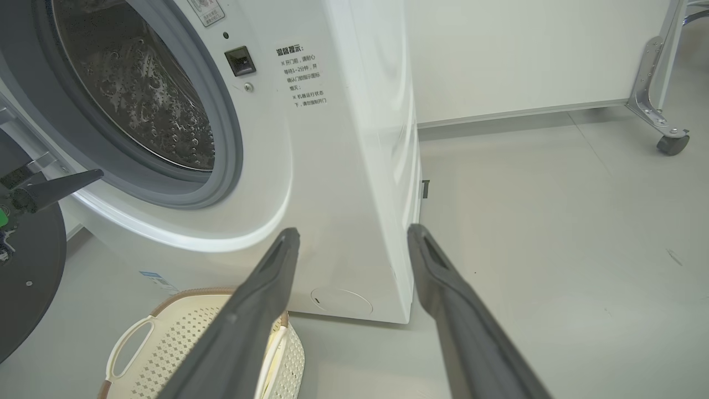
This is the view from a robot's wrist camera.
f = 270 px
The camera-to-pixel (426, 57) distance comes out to 63.5 cm.
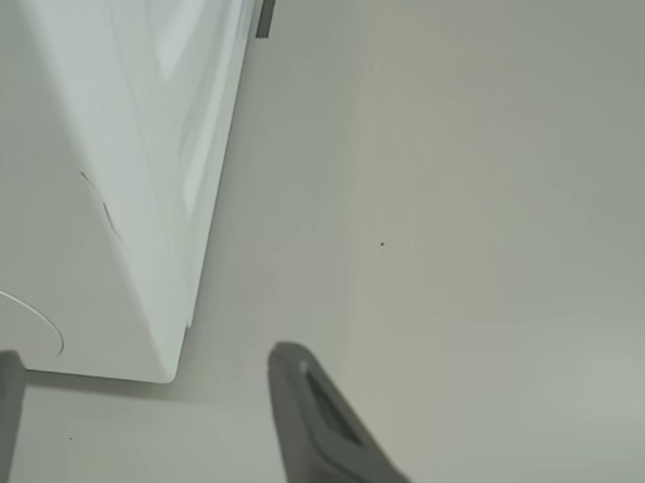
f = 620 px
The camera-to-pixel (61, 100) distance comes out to 16.1 cm.
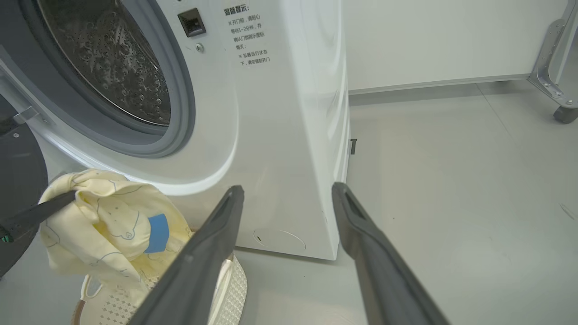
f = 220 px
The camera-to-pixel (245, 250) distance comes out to 49.2 cm.
